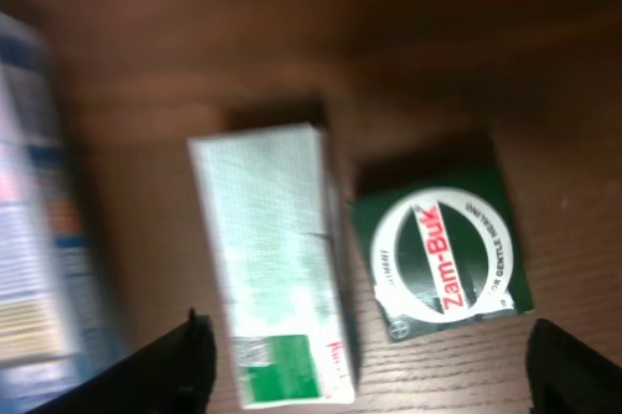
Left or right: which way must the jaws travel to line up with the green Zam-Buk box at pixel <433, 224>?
Right
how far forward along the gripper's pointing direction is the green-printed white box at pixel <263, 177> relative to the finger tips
78 millimetres
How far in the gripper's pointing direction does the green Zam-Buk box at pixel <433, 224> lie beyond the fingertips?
70 millimetres
